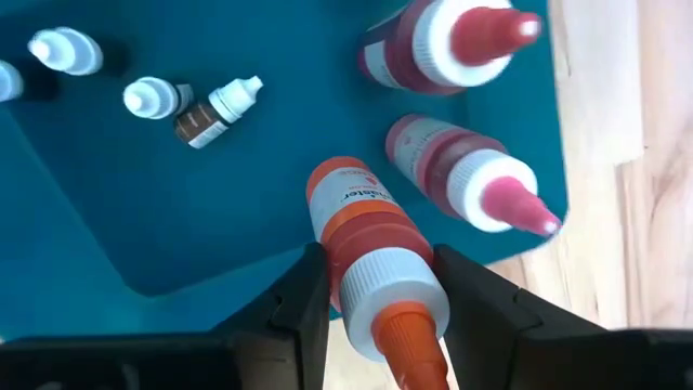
- Camera-to-orange bottle @ (363,244) range?
- Somewhere near 9.2 cm.
- How far back from the lens is the surface at (152,288)?
- Around 22.0 cm.
- Assess if the surface at (139,198) is at a larger distance from the camera than the surface at (397,268).
- Yes
- Does the gap between the lens and the surface at (285,129) exceed 40 cm?
- No
- Any idea how far the orange bottle @ (363,244) is from the surface at (14,140)?
- Around 19.9 cm, point to point.
- What depth does the camera see the surface at (669,262) at?
- Approximately 27.2 cm.
- Is the surface at (14,140) less than 10 cm from the camera?
- No
